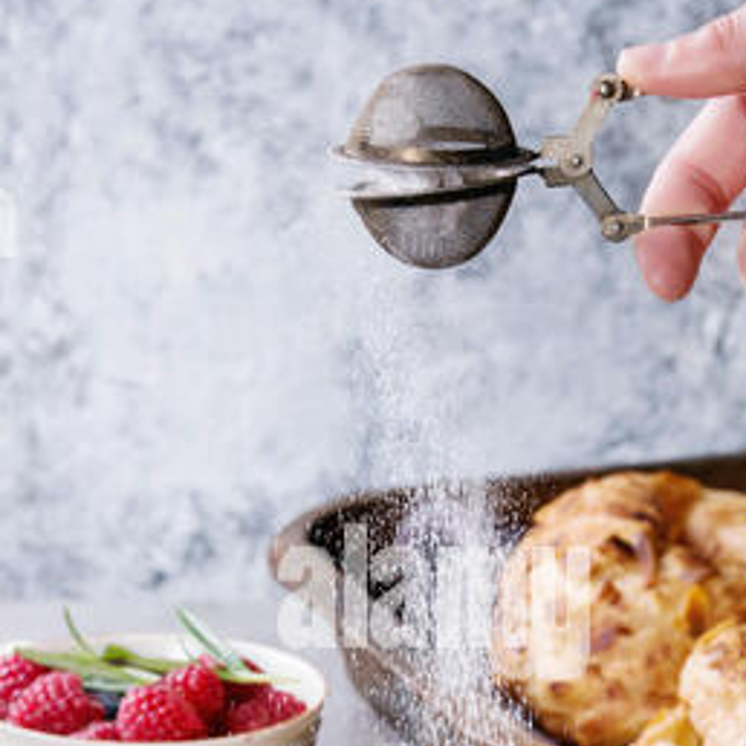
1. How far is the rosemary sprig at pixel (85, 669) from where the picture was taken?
About 82.8 centimeters.
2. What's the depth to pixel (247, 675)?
About 83.2 centimeters.
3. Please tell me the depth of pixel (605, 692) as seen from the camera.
About 92.8 centimeters.
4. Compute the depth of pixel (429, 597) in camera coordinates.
About 99.0 centimeters.
